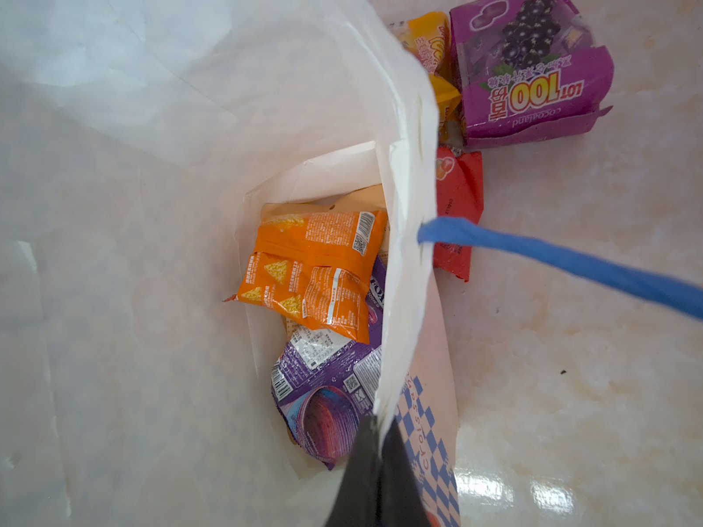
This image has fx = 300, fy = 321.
Q: How far is the orange packet at (312,279) from where the picture was taken?
[1] 10.5 inches
[2] 14.8 inches
A: [1]
Q: Depth ordering question: the point at (433,157) in front of the point at (622,227) relative to the camera?
[1] Yes
[2] No
A: [1]
Q: Give me the range from the camera to the purple packet at (321,383).
[1] 23.7 inches
[2] 10.9 inches
A: [2]
Q: Camera-to-grape packet at (532,68) range?
[1] 4.9 inches
[2] 22.9 inches
[3] 2.3 inches
[4] 10.6 inches
A: [4]
Q: Camera-to-point at (314,245) range?
[1] 17.6 inches
[2] 28.6 inches
[3] 46.4 inches
[4] 10.9 inches
A: [4]
Q: Under 7 inches from the camera, the point at (690,335)?
[1] Yes
[2] No
A: [2]
